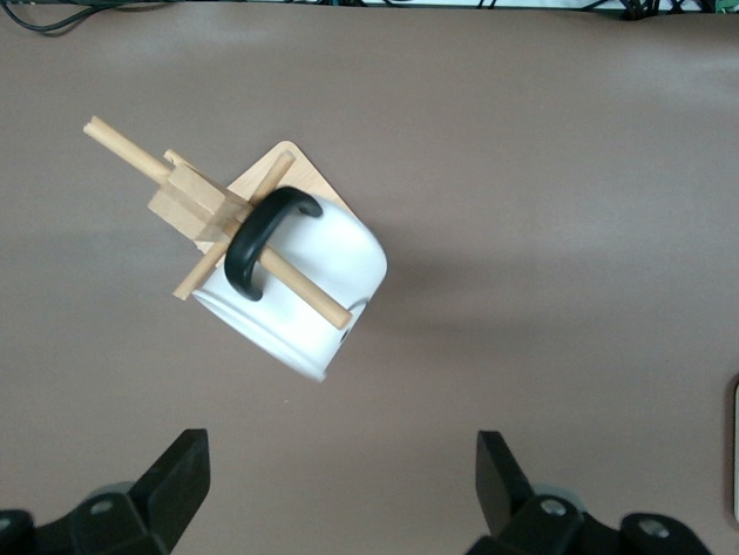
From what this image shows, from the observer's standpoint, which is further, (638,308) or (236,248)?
(638,308)

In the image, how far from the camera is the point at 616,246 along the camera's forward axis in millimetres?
564

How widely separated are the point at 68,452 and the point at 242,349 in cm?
23.9

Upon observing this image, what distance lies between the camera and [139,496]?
4.52 inches

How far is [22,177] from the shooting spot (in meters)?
0.518

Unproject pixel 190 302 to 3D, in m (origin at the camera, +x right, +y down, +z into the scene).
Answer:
(-0.211, 0.029, 0.536)

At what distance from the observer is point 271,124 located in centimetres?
53.2

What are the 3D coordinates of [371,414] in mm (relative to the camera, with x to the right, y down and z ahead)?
(2, 168, 554)

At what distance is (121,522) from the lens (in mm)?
101

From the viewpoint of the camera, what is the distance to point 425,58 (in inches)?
21.24

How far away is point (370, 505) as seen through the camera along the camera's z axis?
1.833 feet

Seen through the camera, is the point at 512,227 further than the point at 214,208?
Yes

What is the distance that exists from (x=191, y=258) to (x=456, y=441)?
39.1 cm

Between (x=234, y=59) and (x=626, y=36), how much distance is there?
18.69 inches

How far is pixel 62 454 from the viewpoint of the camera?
0.533 metres

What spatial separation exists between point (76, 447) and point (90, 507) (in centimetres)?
53.5

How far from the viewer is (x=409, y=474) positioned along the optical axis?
1.838 feet

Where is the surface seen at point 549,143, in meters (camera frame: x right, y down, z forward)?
(0.220, -0.163, 0.553)

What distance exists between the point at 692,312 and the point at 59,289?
0.777m

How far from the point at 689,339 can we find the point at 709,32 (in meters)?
0.383

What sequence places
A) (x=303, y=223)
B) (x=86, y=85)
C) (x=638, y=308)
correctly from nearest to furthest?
(x=303, y=223), (x=86, y=85), (x=638, y=308)

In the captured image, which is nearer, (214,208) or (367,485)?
(214,208)

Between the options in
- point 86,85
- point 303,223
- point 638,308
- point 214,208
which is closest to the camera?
point 214,208
